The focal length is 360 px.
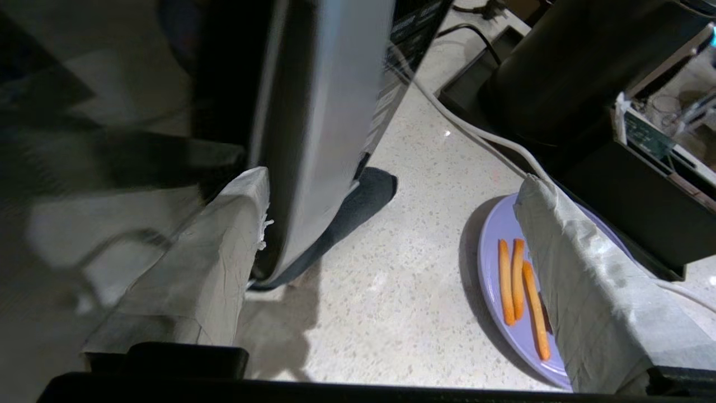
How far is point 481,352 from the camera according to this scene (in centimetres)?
29.4

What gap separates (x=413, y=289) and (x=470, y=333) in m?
0.059

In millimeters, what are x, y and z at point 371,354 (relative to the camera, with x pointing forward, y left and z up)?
(268, -9, -113)

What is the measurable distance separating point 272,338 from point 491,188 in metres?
0.255

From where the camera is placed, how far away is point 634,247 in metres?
0.371

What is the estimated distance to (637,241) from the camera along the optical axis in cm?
37.1

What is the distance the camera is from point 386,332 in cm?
27.9

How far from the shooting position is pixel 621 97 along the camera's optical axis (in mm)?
318

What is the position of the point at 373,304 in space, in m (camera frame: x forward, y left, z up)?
(0.286, -0.012, -0.081)

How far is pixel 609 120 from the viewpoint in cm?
34.3

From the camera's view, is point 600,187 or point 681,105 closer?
point 600,187

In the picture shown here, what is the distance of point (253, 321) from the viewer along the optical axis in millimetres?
257

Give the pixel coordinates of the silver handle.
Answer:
[319, 111]

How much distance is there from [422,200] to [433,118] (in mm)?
106

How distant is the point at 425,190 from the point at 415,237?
0.173ft

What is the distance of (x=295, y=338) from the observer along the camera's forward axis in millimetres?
258

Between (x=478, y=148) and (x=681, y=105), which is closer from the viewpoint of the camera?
(x=478, y=148)

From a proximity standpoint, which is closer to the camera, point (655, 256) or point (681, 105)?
point (655, 256)
